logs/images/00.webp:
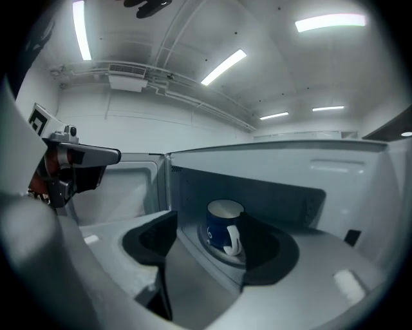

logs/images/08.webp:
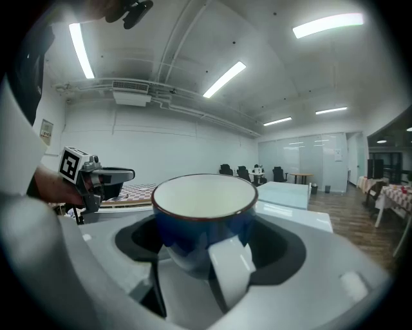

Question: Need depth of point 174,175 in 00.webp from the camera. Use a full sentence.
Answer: The range from the camera to point 174,175 in 00.webp is 0.27 m.

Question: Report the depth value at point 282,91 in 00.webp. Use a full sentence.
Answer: From where the picture was taken, point 282,91 in 00.webp is about 2.80 m away.

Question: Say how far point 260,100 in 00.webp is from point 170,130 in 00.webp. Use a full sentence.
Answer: The direct distance between point 260,100 in 00.webp and point 170,130 in 00.webp works out to 4.42 m.

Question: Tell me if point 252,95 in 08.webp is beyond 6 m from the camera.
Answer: No.

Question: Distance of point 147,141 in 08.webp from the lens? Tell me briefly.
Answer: Point 147,141 in 08.webp appears at a camera distance of 2.69 m.

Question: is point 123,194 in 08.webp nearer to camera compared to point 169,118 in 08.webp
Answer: Yes.

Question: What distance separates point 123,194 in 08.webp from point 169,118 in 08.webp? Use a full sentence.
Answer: In the real scene, point 123,194 in 08.webp and point 169,118 in 08.webp are separated by 2.77 m, point to point.

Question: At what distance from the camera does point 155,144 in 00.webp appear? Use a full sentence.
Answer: The range from the camera to point 155,144 in 00.webp is 2.75 m.

